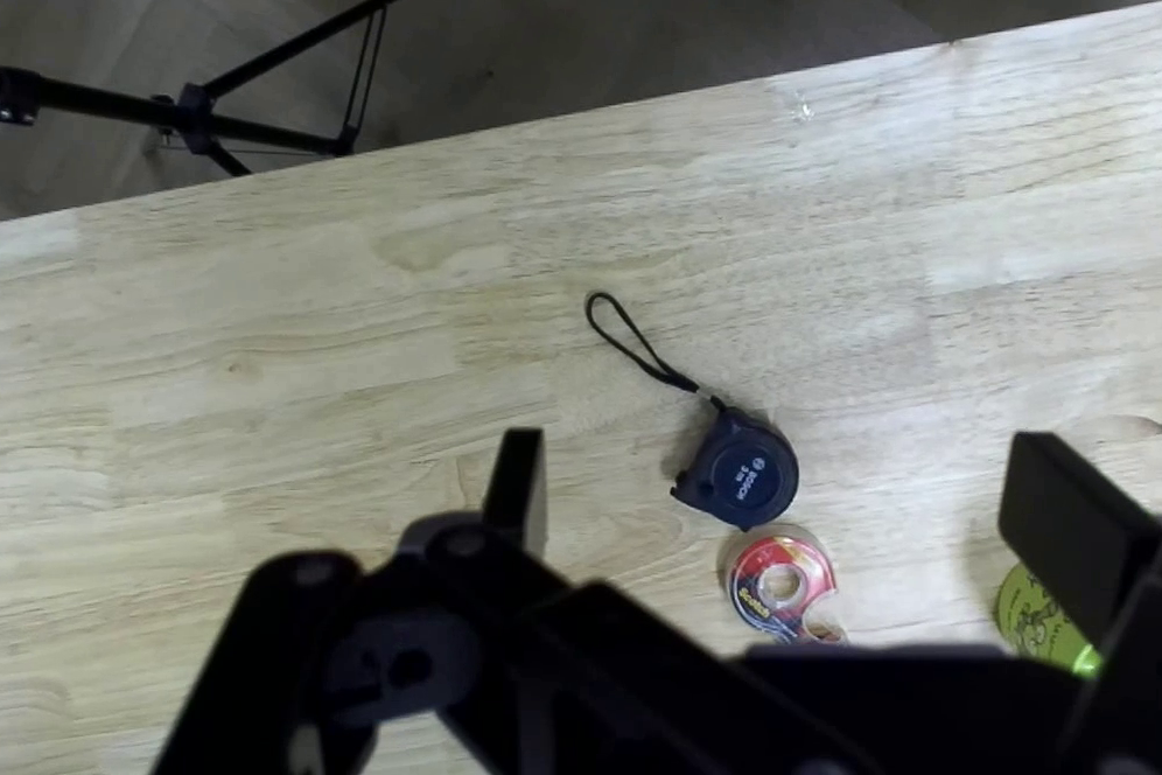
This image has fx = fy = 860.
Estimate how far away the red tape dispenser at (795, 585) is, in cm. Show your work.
Physical size ≈ 6.2 cm
Opposite edges: (731, 597), (834, 579)
Size in the image = √((834 − 731)² + (597 − 579)²) = 105 px
Depth = focal length × physical size / size in the image = 860 × 6.2 / 105 = 50.8 cm
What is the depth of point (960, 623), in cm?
52.7
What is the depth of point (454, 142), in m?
0.50
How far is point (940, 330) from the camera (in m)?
0.50
